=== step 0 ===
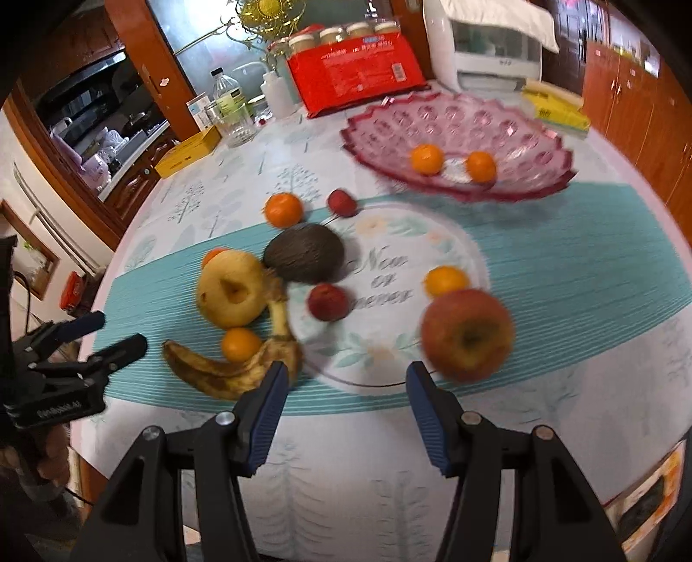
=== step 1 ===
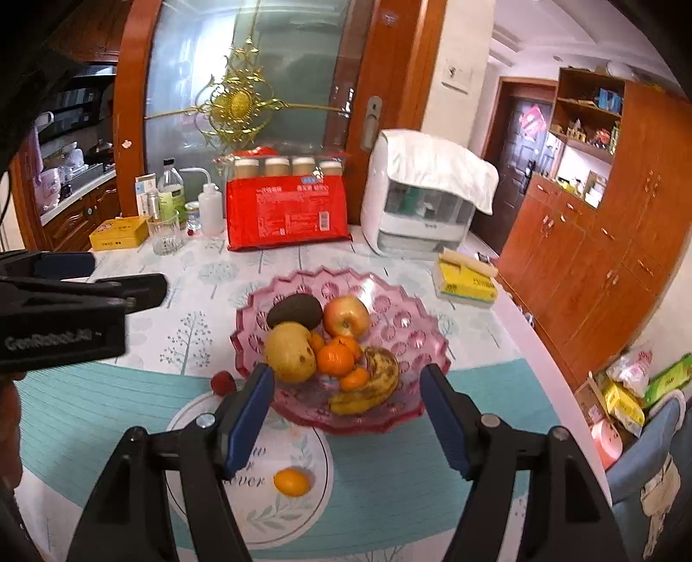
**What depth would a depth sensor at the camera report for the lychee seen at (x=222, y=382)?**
From the viewpoint of this photo, the lychee seen at (x=222, y=382) is 11.1 in away.

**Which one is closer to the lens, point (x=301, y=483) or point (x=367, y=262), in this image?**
Between point (x=301, y=483) and point (x=367, y=262), the one that comes first in depth is point (x=301, y=483).

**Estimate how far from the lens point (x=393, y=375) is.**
Looking through the camera, point (x=393, y=375) is about 12.0 in away.

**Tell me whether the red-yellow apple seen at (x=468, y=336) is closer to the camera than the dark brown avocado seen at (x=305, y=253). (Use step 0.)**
Yes.

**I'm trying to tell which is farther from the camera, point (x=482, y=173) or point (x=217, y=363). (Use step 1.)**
From the camera's viewpoint, the farther of point (x=482, y=173) and point (x=217, y=363) is point (x=482, y=173).

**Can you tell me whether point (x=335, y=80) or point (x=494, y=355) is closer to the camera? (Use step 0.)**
For point (x=335, y=80) versus point (x=494, y=355), closer to the camera is point (x=494, y=355).

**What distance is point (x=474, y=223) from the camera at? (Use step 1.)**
The image puts point (x=474, y=223) at a depth of 121.0 in.

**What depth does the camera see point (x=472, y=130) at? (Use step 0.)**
The distance from the camera to point (x=472, y=130) is 11.8 in.

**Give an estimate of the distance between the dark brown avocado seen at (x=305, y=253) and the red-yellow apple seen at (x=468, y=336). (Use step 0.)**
The actual distance between the dark brown avocado seen at (x=305, y=253) and the red-yellow apple seen at (x=468, y=336) is close to 5.5 in.

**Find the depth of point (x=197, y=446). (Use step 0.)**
The z-distance from the camera to point (x=197, y=446) is 2.3 in.

